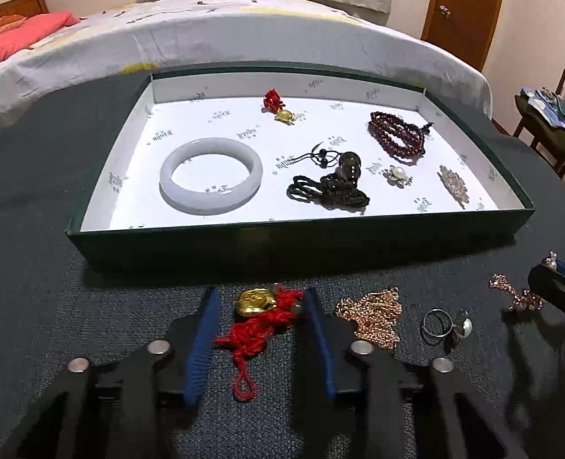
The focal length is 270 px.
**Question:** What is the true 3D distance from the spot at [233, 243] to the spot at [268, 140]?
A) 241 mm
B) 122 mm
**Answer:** B

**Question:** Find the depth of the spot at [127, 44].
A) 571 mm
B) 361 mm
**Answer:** B

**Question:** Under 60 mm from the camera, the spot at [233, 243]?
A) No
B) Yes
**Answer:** A

